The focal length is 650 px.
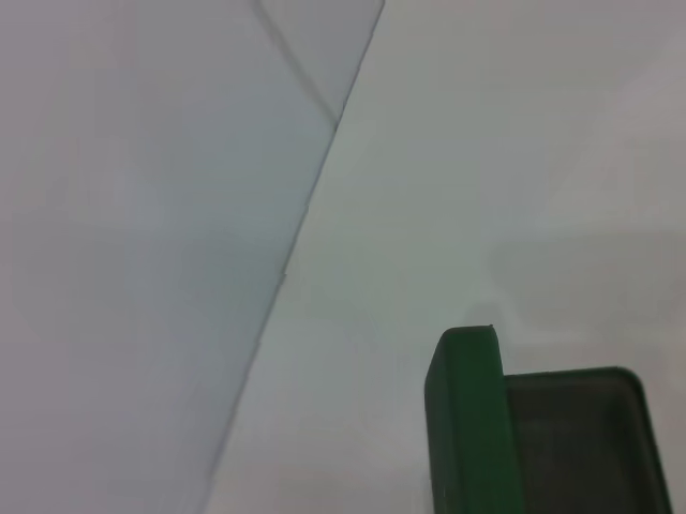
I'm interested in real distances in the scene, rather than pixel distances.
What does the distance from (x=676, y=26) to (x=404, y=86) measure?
19.7 centimetres

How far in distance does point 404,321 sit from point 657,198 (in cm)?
17.0

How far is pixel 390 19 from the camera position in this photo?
57.6 cm

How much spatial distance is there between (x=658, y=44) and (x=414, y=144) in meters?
0.178

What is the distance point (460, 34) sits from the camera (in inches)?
21.16

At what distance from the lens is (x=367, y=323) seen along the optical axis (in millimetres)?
434

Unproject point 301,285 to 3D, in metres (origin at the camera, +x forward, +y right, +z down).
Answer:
(0.477, -0.025, 0.019)

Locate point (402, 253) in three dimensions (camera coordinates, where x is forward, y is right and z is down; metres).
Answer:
(0.455, 0.047, -0.005)

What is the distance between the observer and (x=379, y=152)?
0.509 meters

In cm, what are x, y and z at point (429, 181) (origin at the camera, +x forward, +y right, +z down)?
(47.6, 6.8, -5.7)

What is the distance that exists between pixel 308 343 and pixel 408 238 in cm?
10.2

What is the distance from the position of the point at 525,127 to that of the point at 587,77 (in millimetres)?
55

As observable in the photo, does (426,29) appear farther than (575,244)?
Yes

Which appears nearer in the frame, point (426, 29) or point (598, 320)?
point (598, 320)

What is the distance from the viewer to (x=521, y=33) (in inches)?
20.13

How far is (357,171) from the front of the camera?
508 mm

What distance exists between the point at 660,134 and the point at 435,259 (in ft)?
0.527

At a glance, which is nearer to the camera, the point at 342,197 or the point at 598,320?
the point at 598,320

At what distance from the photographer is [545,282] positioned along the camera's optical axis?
1.308ft

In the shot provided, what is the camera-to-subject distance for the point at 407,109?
52.0 cm

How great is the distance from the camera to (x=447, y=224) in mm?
451
